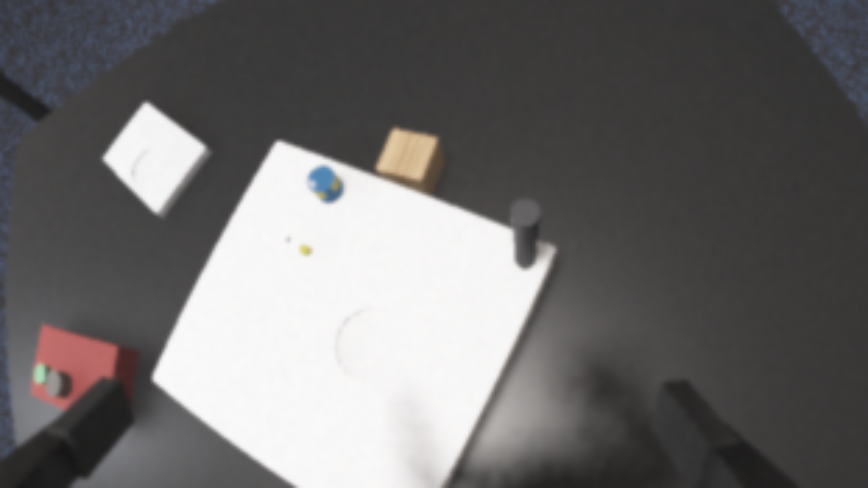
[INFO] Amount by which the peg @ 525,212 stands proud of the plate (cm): 7.0 cm
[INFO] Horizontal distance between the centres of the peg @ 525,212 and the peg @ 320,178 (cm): 13.1 cm
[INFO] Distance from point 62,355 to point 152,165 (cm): 19.1 cm
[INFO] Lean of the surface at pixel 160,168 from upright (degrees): 84 degrees
